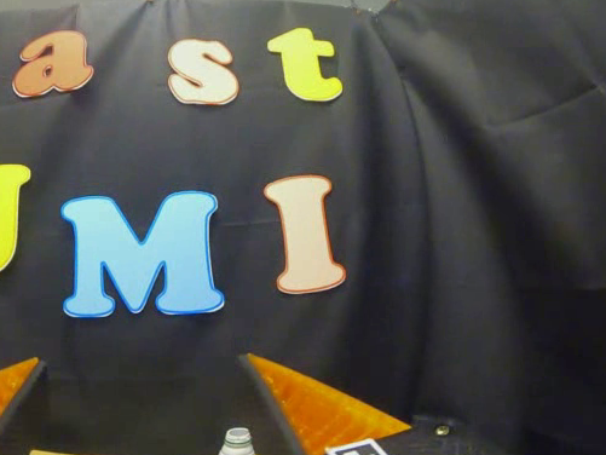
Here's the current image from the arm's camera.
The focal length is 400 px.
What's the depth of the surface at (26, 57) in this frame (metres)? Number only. 0.714
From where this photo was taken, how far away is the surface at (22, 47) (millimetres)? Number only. 717
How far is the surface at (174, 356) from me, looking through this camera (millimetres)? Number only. 749
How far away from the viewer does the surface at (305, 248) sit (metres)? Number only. 0.874
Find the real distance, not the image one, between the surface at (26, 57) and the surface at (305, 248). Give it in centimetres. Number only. 86.6
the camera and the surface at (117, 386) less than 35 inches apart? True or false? True.
